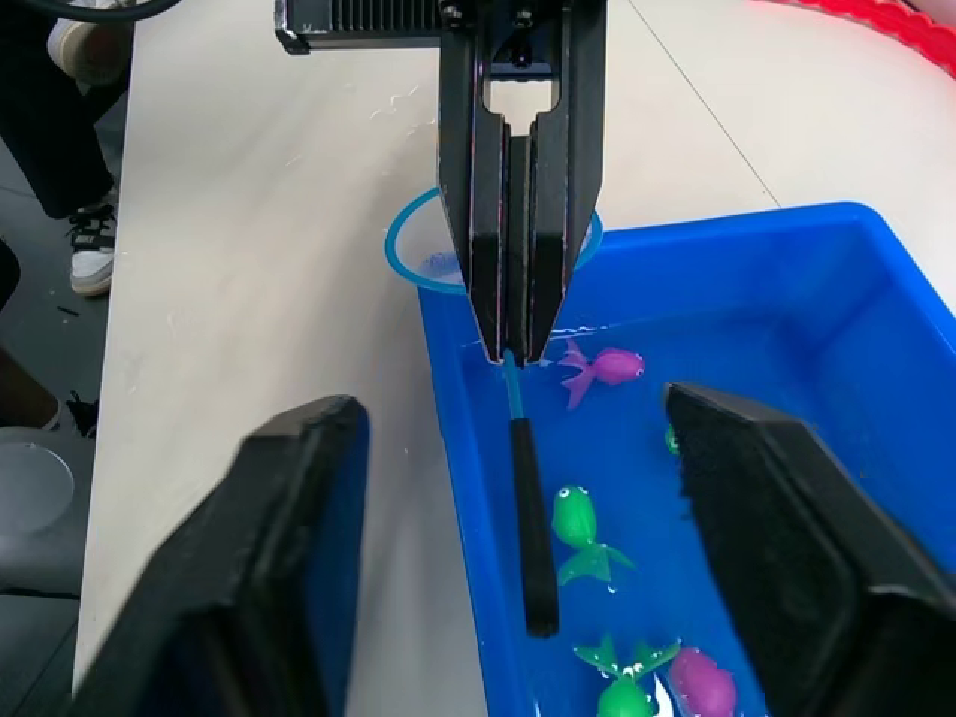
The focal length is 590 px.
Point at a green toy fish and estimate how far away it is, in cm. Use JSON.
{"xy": [575, 523], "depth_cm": 22.0}
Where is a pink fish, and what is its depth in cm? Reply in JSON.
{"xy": [616, 366], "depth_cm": 25.9}
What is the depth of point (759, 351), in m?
0.283
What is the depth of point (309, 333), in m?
0.295
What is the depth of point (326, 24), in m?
0.124
